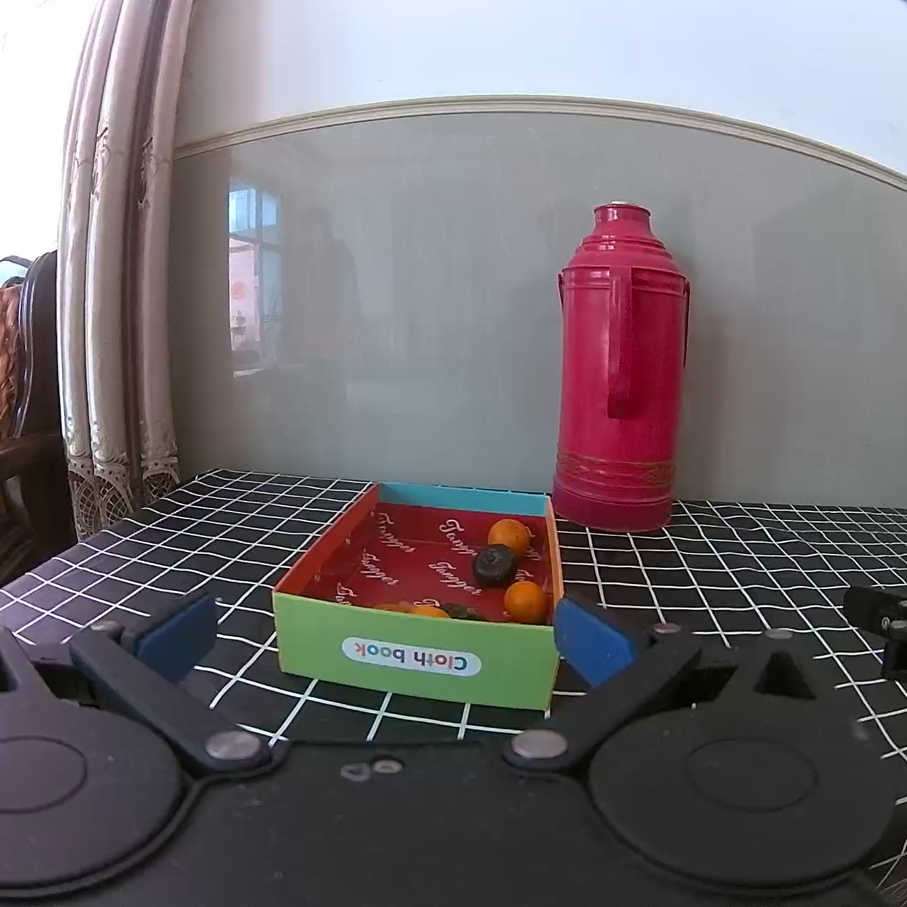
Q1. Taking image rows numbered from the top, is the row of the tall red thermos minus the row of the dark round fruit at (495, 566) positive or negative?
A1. negative

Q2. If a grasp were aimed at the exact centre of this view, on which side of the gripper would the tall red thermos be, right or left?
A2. right

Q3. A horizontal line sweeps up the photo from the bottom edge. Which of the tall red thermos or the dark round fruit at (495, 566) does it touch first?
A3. the dark round fruit

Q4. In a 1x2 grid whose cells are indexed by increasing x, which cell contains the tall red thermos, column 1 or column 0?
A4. column 1

